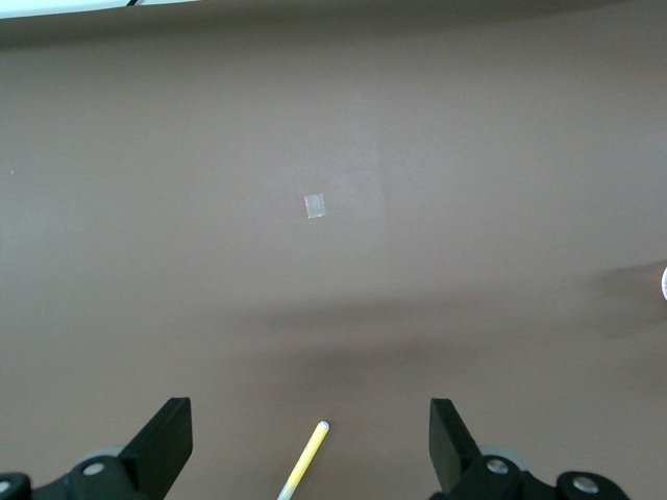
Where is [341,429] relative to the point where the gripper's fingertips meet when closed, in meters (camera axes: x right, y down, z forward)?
(0.017, 0.179, 0.391)

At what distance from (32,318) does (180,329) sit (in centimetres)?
21.6

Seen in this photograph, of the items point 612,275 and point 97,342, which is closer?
point 612,275

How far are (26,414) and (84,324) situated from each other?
161 mm

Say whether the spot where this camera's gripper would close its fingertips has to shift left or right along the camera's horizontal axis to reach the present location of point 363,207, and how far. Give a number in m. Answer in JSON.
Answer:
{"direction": "right", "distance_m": 0.045}

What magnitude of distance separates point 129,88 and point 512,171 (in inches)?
20.40

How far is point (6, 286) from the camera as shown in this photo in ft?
1.86

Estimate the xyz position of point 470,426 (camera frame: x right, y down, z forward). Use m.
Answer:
(0.182, 0.234, 0.546)

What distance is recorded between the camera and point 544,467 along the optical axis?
1.787 ft

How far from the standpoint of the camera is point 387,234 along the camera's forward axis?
53.4 cm

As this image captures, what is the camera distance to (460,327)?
1.764ft

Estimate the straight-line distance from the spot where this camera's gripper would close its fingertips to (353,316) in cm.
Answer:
38.1

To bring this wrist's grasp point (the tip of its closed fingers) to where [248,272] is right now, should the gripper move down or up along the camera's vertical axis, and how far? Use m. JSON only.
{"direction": "up", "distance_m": 0.038}

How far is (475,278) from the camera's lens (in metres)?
0.53

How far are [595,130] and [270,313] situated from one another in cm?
48.5

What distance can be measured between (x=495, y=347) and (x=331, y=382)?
8.86 inches

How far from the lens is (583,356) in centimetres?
53.2

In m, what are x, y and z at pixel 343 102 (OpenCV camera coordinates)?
(0.009, -0.198, 0.525)

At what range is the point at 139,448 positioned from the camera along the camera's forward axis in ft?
0.38

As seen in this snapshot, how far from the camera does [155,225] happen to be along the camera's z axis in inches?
21.60

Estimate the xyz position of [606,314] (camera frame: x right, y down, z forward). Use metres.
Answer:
(0.355, 0.078, 0.527)

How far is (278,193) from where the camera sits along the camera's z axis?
1.762 feet

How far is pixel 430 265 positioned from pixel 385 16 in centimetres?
32.7
